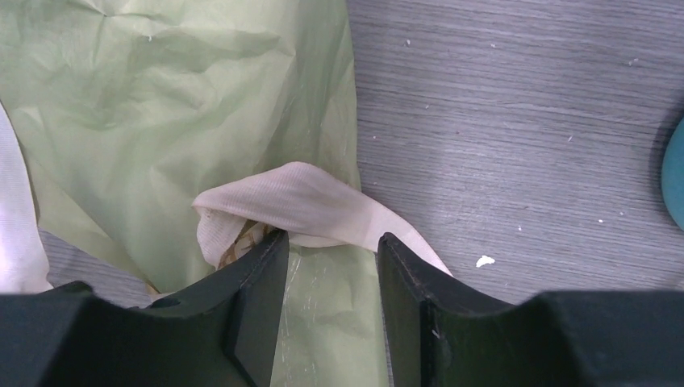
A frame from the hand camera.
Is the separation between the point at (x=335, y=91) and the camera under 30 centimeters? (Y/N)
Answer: Y
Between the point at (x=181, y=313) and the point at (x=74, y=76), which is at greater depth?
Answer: the point at (x=74, y=76)
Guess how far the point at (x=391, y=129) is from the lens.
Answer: 19.3 centimeters
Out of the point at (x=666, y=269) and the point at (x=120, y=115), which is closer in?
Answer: the point at (x=120, y=115)
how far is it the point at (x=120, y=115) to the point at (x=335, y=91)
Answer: 10.3 centimeters
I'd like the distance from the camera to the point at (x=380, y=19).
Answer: 18.3 centimeters
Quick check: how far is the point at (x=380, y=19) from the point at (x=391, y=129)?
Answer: 5.7 centimeters
